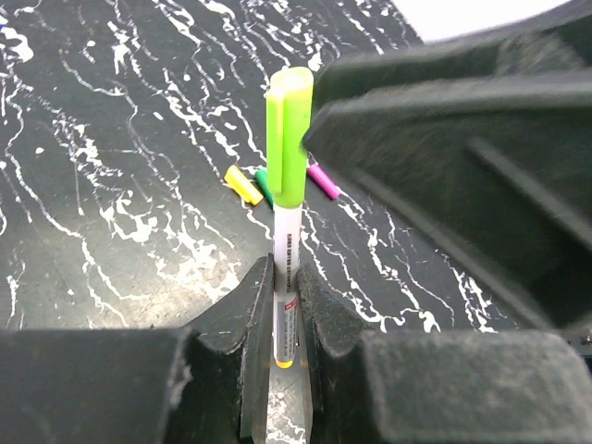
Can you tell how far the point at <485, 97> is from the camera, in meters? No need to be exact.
It's 0.07 meters away.
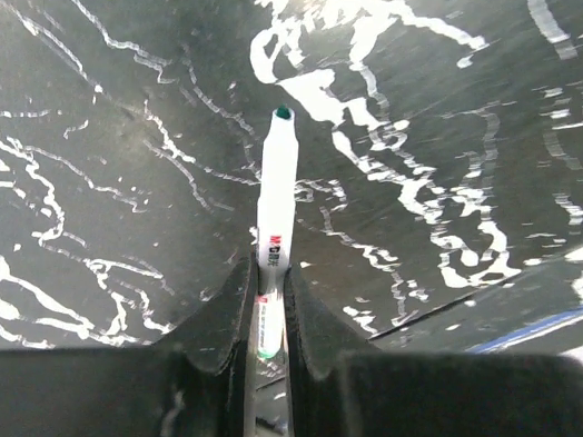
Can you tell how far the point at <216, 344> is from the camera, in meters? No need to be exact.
It's 0.08 meters away.
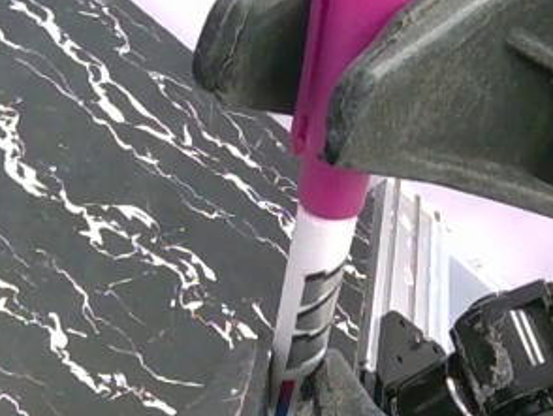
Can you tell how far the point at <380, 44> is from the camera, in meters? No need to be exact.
It's 0.09 meters away.
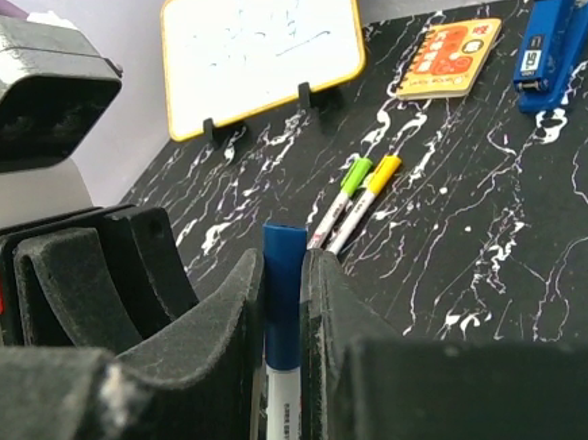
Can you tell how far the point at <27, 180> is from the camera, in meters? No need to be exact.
It's 0.17 meters away.
